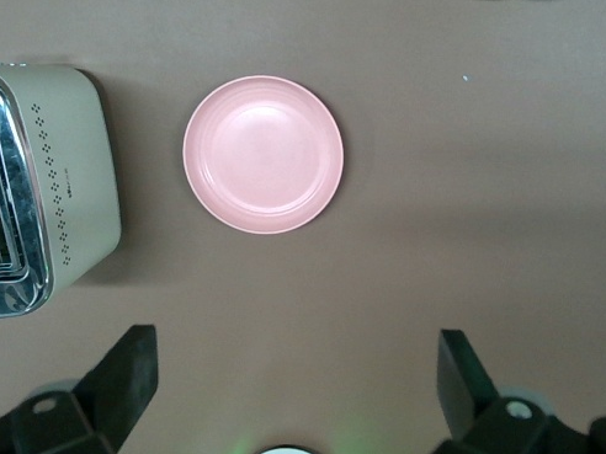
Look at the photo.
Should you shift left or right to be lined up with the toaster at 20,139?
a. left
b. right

a.

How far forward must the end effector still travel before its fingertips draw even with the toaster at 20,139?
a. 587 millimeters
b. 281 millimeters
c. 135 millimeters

b.

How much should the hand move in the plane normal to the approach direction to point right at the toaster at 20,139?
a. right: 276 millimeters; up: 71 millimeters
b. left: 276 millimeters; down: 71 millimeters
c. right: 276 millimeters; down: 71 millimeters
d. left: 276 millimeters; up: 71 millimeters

d.

